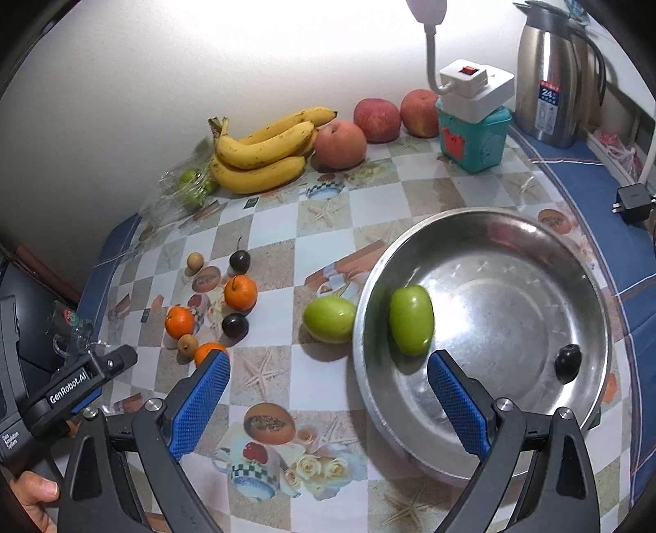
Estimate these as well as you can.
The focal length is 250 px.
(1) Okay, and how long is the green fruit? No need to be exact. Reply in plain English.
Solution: Looks like 0.06 m.
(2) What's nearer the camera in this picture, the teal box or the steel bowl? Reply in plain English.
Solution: It's the steel bowl.
